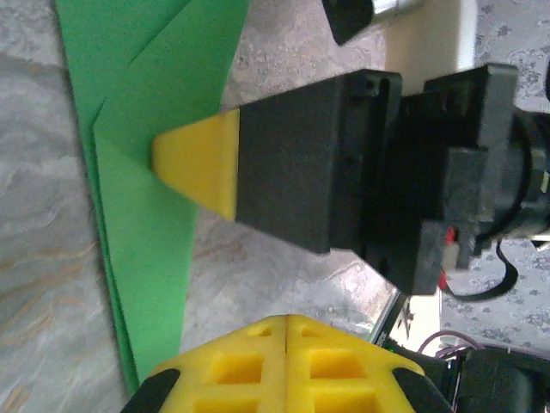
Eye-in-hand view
1. how far away is point x=453, y=323 from the camera in this shot
1. 0.304 m
2. 1.466 m
3. 0.667 m
4. 3.220 m
3
2. I'd like the distance from the camera to point x=340, y=372.
1. 0.129 m
2. 0.072 m
2
3. Work out how far point x=9, y=206 is from point x=24, y=185. Answer in meters.
0.007 m
